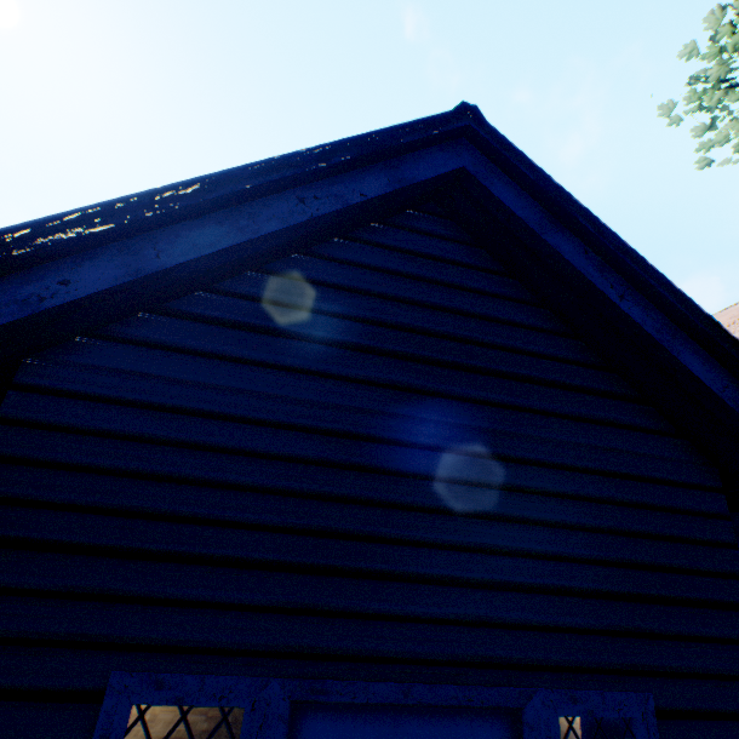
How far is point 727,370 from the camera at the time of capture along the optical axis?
2.20m

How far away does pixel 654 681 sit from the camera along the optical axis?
198 cm

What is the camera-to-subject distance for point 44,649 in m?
1.49

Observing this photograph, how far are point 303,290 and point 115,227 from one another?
40.1 inches

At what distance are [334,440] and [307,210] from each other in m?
1.19

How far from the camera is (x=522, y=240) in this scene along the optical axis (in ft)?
7.78

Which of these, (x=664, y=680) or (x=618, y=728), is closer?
(x=664, y=680)

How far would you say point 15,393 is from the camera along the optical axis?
181 cm

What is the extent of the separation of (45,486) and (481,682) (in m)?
2.18

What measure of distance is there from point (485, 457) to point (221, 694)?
166cm

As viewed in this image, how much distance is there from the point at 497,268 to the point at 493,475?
1.48 meters

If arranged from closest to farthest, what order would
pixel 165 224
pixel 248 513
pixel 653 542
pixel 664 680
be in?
pixel 165 224 → pixel 248 513 → pixel 664 680 → pixel 653 542

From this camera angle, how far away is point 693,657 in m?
2.07

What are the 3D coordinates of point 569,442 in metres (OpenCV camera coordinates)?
(1.24, 0.45, 2.40)

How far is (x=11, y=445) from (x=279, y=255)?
1.62 metres

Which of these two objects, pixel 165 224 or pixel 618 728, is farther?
pixel 618 728

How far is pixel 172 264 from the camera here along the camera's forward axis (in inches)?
65.8

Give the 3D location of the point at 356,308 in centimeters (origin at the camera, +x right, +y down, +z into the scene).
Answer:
(-8, -38, 242)

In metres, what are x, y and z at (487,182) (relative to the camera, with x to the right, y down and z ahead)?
(0.71, -1.12, 2.34)

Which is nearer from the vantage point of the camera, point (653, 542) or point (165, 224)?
point (165, 224)

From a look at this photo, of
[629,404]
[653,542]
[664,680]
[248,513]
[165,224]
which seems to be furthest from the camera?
[629,404]

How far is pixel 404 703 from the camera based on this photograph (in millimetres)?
1689

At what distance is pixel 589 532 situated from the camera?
221cm
